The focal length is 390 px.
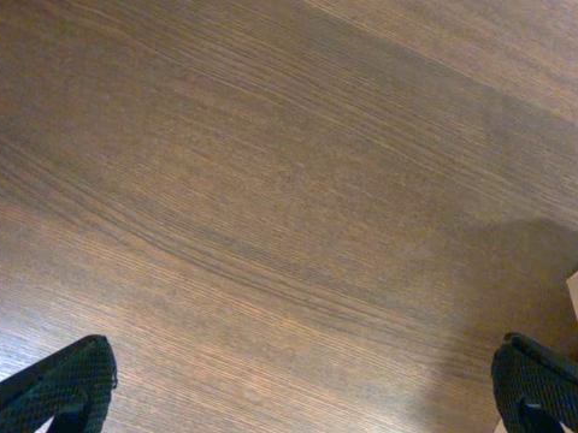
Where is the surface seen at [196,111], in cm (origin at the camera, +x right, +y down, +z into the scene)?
(-8.3, -9.5, 35.9)

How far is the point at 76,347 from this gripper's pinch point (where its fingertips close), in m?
0.051

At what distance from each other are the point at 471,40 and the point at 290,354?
350mm

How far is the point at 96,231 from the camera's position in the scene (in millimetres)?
345

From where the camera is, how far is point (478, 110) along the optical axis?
372mm

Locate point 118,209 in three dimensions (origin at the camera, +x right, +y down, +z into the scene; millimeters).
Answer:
(-147, -6, 347)

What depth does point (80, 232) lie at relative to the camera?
344 millimetres

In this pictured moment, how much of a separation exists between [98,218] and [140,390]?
150 millimetres

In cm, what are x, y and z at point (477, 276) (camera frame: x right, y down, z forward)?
(17.7, 5.6, 35.6)

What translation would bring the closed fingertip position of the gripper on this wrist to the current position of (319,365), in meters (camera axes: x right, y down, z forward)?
(0.023, 0.097, 0.246)

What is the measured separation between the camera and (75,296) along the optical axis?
1.110ft

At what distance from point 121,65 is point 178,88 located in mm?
55

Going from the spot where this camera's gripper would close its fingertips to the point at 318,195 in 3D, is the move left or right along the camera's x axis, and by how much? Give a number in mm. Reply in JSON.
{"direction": "right", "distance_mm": 23}

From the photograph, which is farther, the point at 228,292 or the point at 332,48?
the point at 332,48

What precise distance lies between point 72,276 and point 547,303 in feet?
1.412

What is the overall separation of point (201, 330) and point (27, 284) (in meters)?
0.150

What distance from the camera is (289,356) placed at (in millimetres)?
341

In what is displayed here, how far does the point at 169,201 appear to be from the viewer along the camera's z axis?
0.350 meters

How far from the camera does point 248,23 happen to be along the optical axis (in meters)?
0.370

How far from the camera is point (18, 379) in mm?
72

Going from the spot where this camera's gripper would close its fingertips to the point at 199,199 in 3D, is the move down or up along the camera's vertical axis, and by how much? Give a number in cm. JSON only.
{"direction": "up", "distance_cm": 4.9}

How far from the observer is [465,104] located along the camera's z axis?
0.372m

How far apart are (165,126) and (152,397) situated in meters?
0.234
